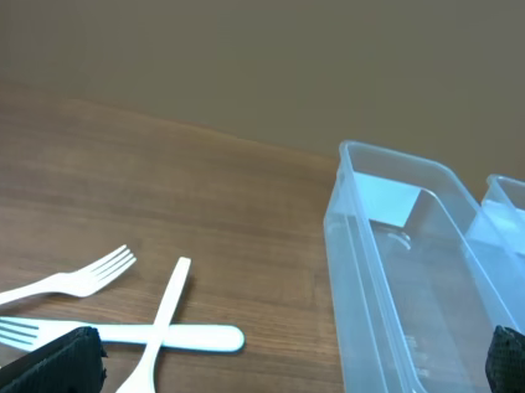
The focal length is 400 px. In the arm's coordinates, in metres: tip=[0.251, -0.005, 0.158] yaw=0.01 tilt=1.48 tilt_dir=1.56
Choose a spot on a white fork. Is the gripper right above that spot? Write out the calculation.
White fork: at (80, 283)
Going straight down, the gripper lands: below the picture
Error right in the picture ≈ -0.123 m
Error up in the picture ≈ 0.162 m
Picture right, in the arm's axes = (cos(yaw), sin(yaw)) = (cos(0.01), sin(0.01)) = (1.000, 0.010)
Picture up, in the arm's axes = (-sin(yaw), cos(yaw)) = (-0.010, 1.000)
Move = error right × picture right + error up × picture up = -0.123 × (1.000, 0.010) + 0.162 × (-0.010, 1.000) = (-0.125, 0.161) m
New position = tip + move = (0.251, -0.005) + (-0.125, 0.161) = (0.126, 0.156) m
Length of the move = √((-0.125)² + 0.161²) = 0.204 m
Lined up (within 0.02 m)? 0.204 ≥ 0.02, so no
